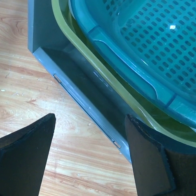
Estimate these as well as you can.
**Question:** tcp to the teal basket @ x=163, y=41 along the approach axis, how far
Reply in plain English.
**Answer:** Looks like 158 mm.

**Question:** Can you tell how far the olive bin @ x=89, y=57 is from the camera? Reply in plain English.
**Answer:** Depth: 166 mm.

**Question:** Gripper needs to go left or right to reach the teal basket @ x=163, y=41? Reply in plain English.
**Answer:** The answer is right.

